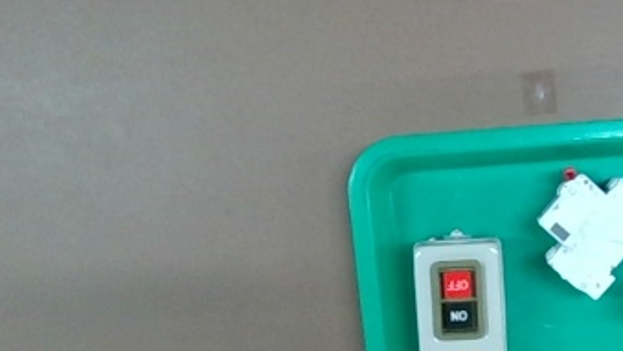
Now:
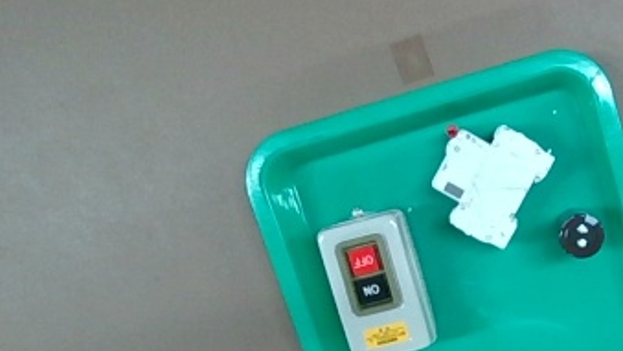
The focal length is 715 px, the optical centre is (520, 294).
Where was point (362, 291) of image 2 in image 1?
[449, 315]
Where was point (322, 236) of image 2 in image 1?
[419, 251]
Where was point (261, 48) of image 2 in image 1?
[390, 48]
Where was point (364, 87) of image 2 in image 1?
[485, 109]
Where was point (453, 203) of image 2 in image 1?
[553, 243]
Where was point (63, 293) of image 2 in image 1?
[122, 252]
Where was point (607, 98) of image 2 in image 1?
out of view
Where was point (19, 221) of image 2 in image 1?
[93, 169]
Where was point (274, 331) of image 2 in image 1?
[335, 335]
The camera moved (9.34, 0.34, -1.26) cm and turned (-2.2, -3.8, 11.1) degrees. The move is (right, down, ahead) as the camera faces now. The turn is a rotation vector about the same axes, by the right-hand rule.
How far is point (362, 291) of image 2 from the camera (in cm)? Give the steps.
Match in image 1: (449, 315)
Lens distortion: small
Without the rotation = (449, 315) rotated by (2.2, 3.8, -11.1) degrees = (499, 296)
Shift in x = 499 - 362 = 137 px
Pixels from centre = 499 - 520 = -21 px
Depth = (focal length · move right - pixels from centre · move ahead) / shift = (715 · 9.34 - (-21) · (-1.26)) / 137 = (6678.1 - 26.46) / 137 = 6651.64 / 137 = 48.6 cm
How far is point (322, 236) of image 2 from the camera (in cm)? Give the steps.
Match in image 1: (419, 251)
Lens distortion: small
Without the rotation = (419, 251) rotated by (2.2, 3.8, -11.1) degrees = (458, 240)
Shift in x = 458 - 322 = 136 px
Pixels from centre = 458 - 520 = -62 px
Depth = (focal length · move right - pixels from centre · move ahead) / shift = (715 · 9.34 - (-62) · (-1.26)) / 136 = (6678.1 - 78.12) / 136 = 6599.98 / 136 = 48.5 cm
